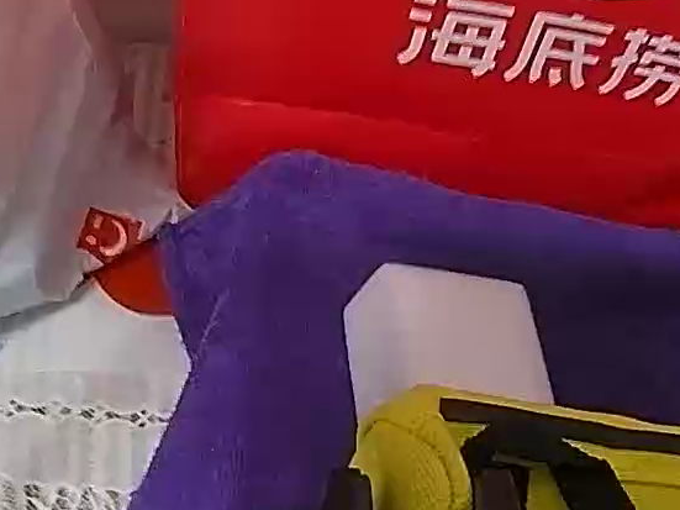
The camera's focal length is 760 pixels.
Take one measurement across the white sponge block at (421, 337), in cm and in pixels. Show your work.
Physical size: about 5.6 cm
Endpoints: (347, 344), (535, 328)
Size in pixels = sqrt((535 - 347)^2 + (344 - 328)^2) = 189 px
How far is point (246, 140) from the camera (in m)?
0.242
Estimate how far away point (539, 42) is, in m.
0.218
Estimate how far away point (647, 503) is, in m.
0.132
